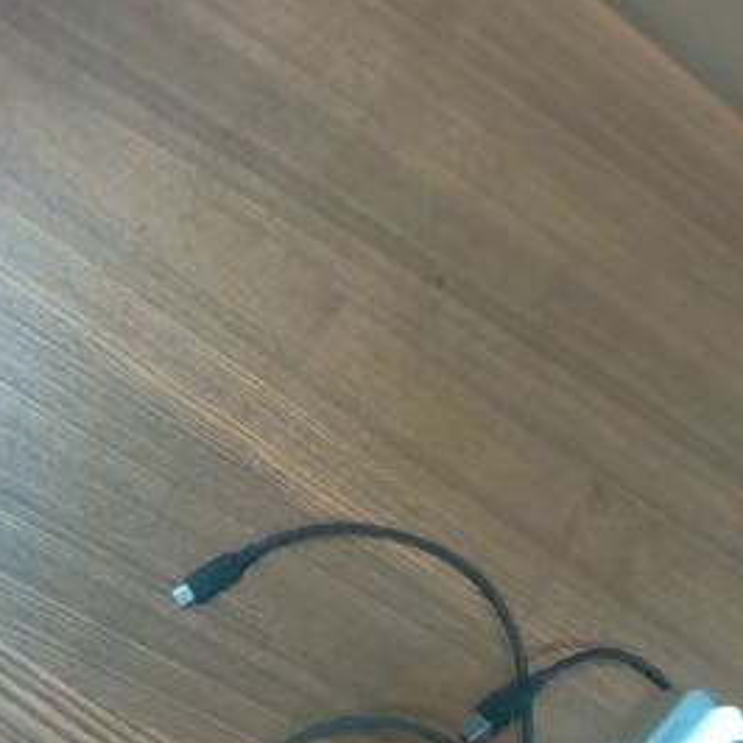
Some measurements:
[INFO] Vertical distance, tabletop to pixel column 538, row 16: 0 millimetres.
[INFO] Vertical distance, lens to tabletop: 400 millimetres.
